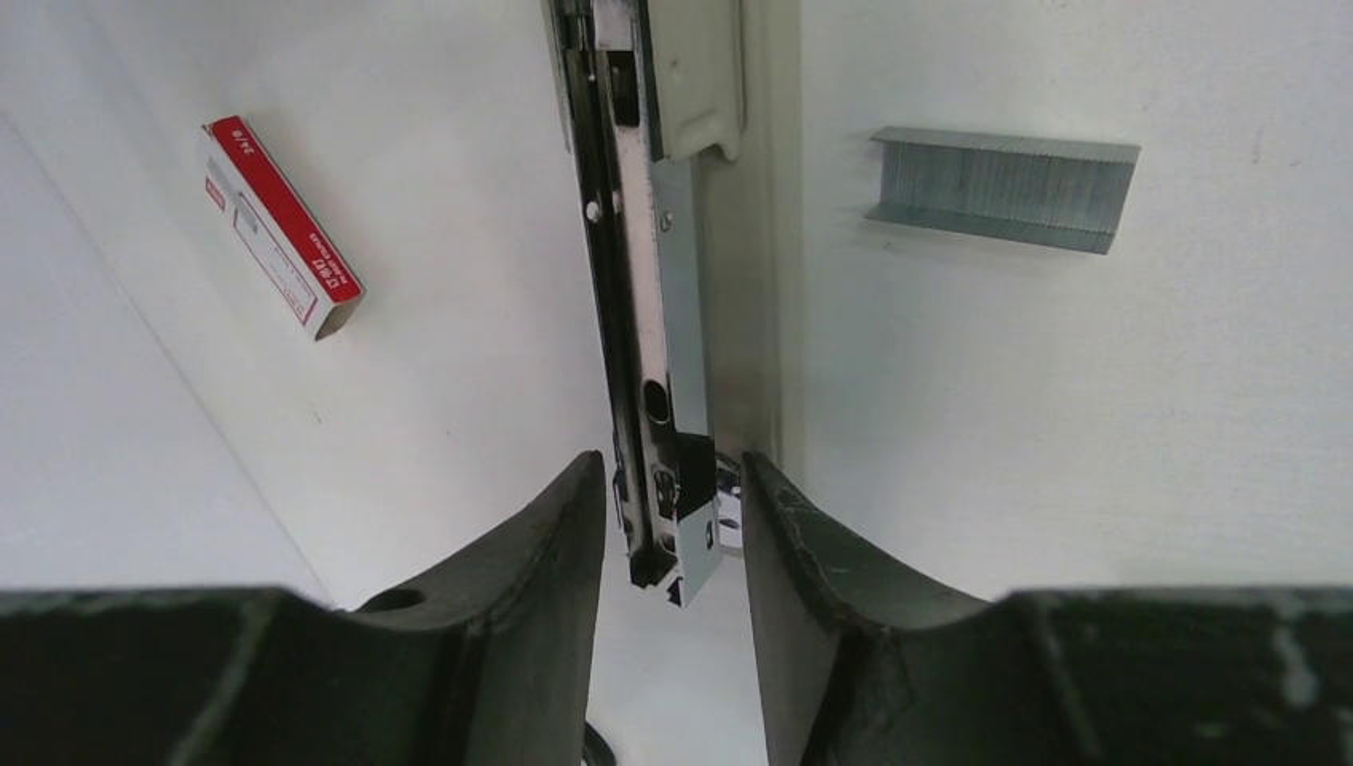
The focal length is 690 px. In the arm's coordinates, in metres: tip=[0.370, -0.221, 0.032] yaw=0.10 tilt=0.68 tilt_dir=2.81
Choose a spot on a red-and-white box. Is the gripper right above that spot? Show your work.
Red-and-white box: pixel (251, 192)
Where the gripper would land: (672, 468)
Error right in the picture ≈ -0.170 m
Error up in the picture ≈ 0.026 m
Picture right, in the arm's axes = (cos(yaw), sin(yaw)) = (cos(0.10), sin(0.10)) = (0.995, 0.100)
Picture up, in the arm's axes = (-sin(yaw), cos(yaw)) = (-0.100, 0.995)
Move = error right * picture right + error up * picture up = -0.170 * (0.995, 0.100) + 0.026 * (-0.100, 0.995) = (-0.172, 0.009) m
Target = tip + move = (0.370, -0.221) + (-0.172, 0.009) = (0.198, -0.212) m
Distance to move = sqrt((-0.172)^2 + 0.009^2) = 0.172 m
Lined up (within 0.02 m)? 0.172 >= 0.02, so no
